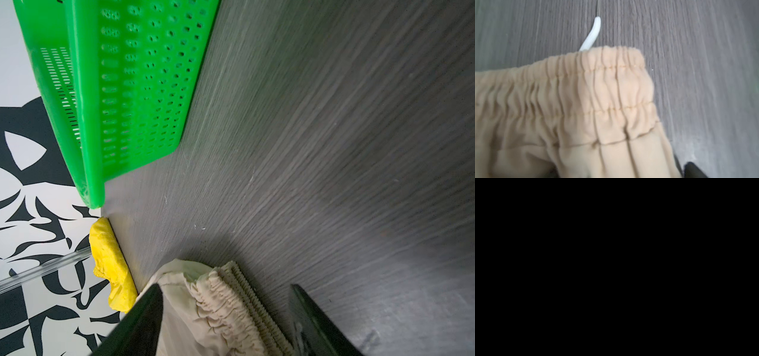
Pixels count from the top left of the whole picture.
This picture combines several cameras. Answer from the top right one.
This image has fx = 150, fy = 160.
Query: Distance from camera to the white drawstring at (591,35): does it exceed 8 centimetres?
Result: yes
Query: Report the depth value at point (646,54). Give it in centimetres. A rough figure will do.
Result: The distance from the camera to point (646,54) is 12 centimetres.
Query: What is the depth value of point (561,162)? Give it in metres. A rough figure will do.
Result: In camera coordinates, point (561,162) has a depth of 0.09 metres.
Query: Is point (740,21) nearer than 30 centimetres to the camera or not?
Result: yes
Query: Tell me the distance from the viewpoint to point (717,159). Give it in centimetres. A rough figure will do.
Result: The camera sees point (717,159) at a depth of 10 centimetres.
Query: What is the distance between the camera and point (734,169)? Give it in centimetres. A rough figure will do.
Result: In camera coordinates, point (734,169) has a depth of 10 centimetres.
